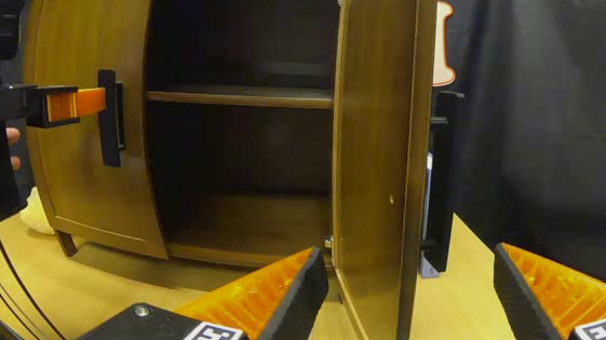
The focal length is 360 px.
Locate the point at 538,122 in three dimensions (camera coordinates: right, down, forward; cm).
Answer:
(56.8, -11.2, 69.4)

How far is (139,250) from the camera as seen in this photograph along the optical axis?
0.524m

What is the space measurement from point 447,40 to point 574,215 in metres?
0.708

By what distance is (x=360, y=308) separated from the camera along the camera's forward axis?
346 millimetres

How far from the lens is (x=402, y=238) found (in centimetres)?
18.4

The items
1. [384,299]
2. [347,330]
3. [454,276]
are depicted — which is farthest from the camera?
[454,276]

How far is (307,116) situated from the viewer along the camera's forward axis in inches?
29.50

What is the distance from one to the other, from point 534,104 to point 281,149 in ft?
2.079

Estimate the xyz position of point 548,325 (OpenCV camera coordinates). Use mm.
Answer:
(65, 58, 75)

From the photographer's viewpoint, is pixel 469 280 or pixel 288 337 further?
pixel 469 280

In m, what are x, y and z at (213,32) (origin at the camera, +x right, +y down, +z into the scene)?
(-0.205, -0.307, 0.664)

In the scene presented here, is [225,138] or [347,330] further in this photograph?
[225,138]

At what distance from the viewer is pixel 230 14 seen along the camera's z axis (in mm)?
648

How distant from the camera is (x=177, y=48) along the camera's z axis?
26.79 inches

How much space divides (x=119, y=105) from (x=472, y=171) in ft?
3.196

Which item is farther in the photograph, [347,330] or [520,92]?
[520,92]

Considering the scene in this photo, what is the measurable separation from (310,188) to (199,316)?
2.312ft

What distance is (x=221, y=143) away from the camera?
782 mm

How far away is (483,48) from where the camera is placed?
0.922 meters

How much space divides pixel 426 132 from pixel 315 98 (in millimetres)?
276

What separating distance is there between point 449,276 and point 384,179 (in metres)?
0.493

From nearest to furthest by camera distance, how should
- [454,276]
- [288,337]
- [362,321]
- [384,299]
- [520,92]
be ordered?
[288,337], [384,299], [362,321], [454,276], [520,92]

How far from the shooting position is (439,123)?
0.188m
